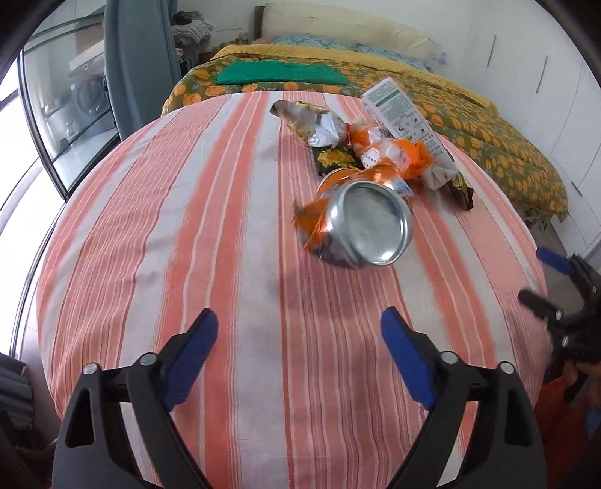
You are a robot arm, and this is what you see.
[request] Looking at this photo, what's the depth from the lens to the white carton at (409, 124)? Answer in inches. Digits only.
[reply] 6.8
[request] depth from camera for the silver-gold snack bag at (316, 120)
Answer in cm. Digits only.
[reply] 20.7
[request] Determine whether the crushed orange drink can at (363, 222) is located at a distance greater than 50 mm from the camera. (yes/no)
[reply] yes
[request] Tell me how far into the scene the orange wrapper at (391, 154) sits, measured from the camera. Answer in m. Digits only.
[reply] 0.171
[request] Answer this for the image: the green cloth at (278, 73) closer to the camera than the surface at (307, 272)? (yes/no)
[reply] no
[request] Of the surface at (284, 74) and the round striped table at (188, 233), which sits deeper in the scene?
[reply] surface at (284, 74)
